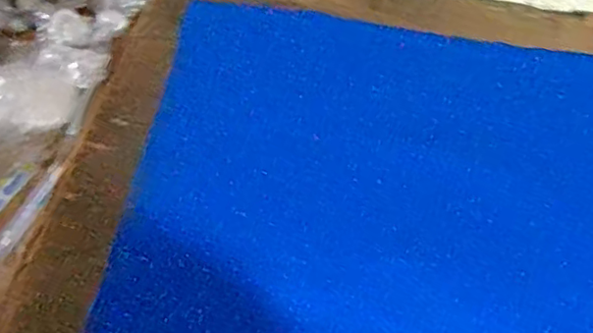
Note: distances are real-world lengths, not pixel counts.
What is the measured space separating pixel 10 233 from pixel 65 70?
0.704 feet

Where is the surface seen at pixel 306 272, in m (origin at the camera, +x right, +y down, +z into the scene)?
(0.013, 0.133, 0.776)

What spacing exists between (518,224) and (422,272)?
0.129 m

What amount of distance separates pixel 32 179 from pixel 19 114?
0.271ft

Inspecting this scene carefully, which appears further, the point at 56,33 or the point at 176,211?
the point at 56,33

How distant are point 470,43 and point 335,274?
0.345 meters

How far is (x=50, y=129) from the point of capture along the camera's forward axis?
0.772m

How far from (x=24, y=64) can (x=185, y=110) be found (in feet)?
0.810

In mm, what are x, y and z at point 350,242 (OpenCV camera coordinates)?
(68, 95, 781)

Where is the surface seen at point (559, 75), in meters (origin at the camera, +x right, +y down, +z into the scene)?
(0.328, -0.115, 0.760)

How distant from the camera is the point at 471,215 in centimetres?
76.0

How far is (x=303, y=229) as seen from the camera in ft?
2.558

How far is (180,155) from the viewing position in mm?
721

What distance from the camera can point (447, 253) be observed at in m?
0.760

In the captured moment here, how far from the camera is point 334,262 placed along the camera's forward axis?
77.7cm

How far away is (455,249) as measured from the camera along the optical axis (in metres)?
0.759

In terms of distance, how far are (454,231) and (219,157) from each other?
0.304m

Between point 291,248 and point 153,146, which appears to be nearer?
point 153,146

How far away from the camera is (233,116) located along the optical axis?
74.4 cm

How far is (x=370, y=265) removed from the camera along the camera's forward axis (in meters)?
0.775
